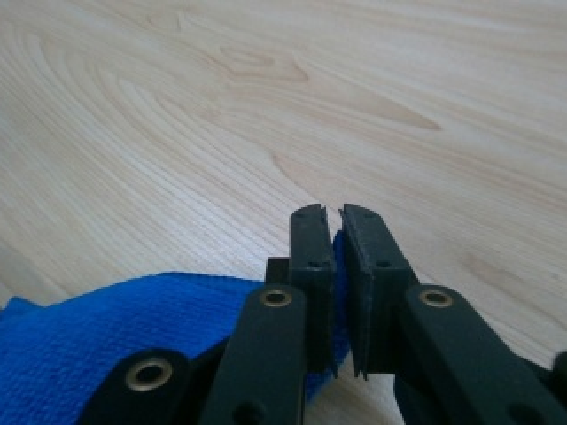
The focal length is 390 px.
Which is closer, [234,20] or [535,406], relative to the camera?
[535,406]

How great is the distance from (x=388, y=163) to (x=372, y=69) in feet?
0.200

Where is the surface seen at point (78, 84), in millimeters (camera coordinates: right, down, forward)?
(-120, -76, 230)

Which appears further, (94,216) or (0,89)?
(0,89)

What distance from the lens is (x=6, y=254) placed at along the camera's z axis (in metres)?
0.172

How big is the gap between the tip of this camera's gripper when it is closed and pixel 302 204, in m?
0.049

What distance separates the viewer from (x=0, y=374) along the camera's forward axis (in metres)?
0.117

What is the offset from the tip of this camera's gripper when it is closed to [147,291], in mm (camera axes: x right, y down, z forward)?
(-56, 19, 12)

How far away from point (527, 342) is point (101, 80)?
0.244 m

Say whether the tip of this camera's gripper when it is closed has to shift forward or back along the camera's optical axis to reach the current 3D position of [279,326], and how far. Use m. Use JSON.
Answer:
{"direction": "back", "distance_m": 0.049}

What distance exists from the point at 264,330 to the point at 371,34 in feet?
0.641

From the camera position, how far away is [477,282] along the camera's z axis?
131 mm

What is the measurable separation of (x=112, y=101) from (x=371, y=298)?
0.642 ft

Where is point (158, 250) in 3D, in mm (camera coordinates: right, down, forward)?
(-51, 16, 160)

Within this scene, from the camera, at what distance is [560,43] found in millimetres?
183

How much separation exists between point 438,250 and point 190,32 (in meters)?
0.196

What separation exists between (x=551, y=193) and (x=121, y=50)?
244 millimetres

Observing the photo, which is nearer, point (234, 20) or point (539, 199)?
point (539, 199)

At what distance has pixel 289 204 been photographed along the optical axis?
0.160 m

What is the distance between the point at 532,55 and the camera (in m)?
0.181

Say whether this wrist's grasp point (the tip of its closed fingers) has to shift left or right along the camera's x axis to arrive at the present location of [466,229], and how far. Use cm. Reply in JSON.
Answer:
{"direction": "right", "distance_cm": 5.5}

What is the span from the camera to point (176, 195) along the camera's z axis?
0.569 feet

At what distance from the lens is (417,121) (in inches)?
6.78

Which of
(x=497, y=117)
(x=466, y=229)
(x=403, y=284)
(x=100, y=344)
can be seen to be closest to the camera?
(x=403, y=284)

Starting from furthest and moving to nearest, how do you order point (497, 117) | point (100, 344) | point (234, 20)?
point (234, 20), point (497, 117), point (100, 344)

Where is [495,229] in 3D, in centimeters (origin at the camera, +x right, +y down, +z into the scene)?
(7.9, 0.6, 13.9)

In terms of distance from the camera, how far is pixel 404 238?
0.472ft
